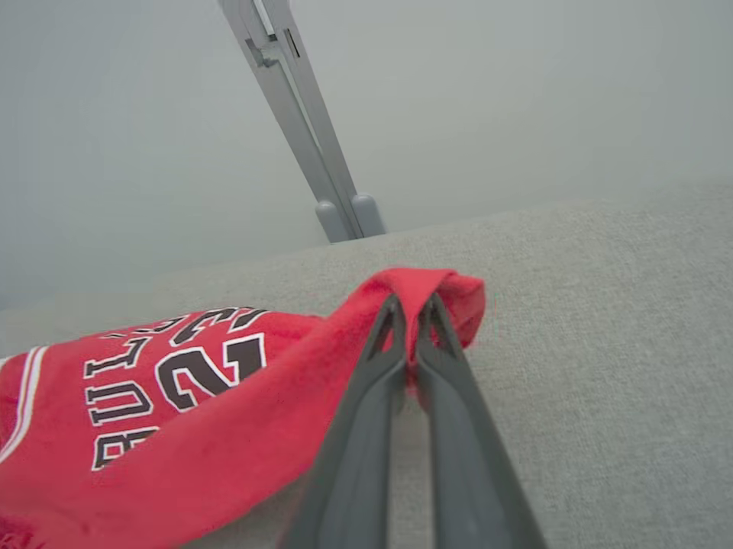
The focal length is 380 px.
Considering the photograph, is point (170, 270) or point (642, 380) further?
point (170, 270)

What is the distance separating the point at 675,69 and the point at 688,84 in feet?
0.114

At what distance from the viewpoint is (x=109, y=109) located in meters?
0.565

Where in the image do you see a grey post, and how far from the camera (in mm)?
(305, 123), 567 mm

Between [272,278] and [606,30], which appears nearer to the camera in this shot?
[272,278]

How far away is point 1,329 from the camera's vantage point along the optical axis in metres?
0.458

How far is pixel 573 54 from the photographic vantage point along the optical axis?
0.462m

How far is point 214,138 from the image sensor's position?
0.591 m

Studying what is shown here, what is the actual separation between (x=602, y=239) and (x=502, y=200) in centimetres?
35.5

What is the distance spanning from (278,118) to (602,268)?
47.9 centimetres

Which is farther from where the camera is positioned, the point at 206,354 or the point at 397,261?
the point at 397,261

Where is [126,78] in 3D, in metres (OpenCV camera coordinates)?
(-0.330, -0.270, 0.533)

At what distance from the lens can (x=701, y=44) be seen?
0.436 metres

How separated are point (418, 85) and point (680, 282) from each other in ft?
1.324

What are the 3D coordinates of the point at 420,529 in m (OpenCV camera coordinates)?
(0.028, 0.135, 0.196)

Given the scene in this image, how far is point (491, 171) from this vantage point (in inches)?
23.55

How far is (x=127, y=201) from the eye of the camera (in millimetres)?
690

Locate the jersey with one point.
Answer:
[161,428]

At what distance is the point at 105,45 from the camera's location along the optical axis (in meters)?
0.502
